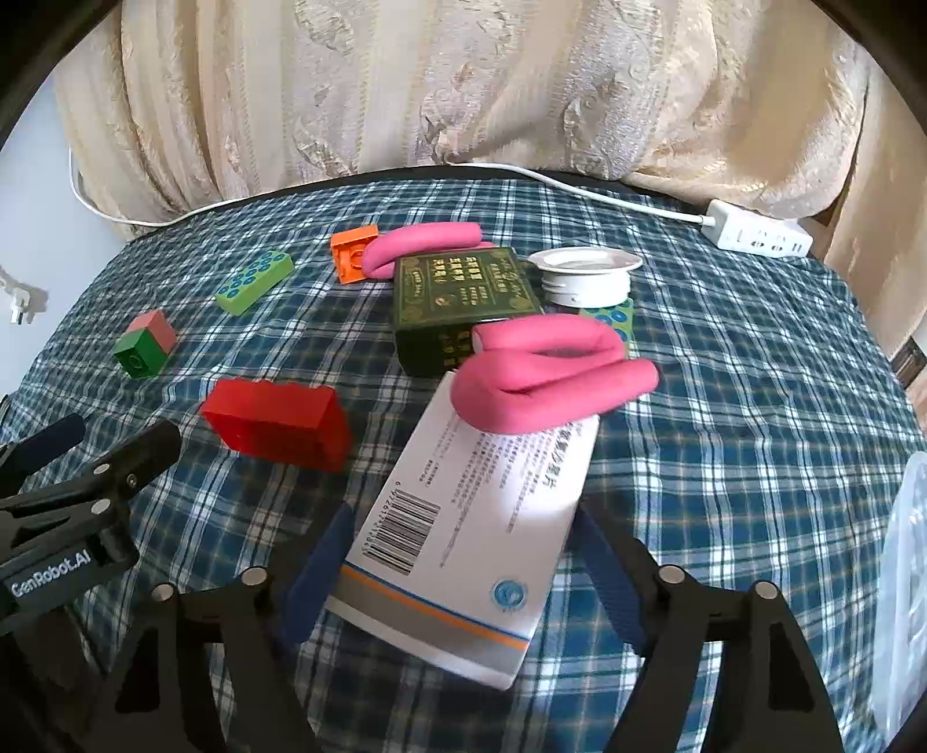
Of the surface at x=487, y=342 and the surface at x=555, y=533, the surface at x=555, y=533 is lower.
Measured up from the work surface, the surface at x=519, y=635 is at 2 centimetres.
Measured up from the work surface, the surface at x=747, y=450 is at 0 centimetres.
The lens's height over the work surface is 13 centimetres.
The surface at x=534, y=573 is 2 centimetres above the work surface.
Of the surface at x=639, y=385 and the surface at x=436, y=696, the surface at x=639, y=385 is higher.
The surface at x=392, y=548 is 2 centimetres above the work surface.
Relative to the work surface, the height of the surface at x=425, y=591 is 2 centimetres.
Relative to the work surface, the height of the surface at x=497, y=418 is 4 centimetres.
